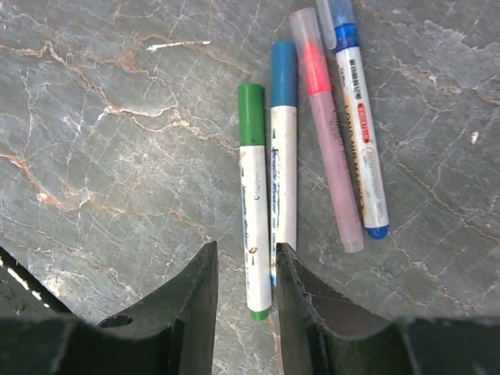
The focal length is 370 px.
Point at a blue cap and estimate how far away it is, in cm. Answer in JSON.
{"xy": [284, 64], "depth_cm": 17.7}
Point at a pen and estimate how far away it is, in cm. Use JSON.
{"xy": [305, 26], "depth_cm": 17.6}
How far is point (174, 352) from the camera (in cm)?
6.2
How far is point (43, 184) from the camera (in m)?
0.213
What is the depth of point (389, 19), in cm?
17.8
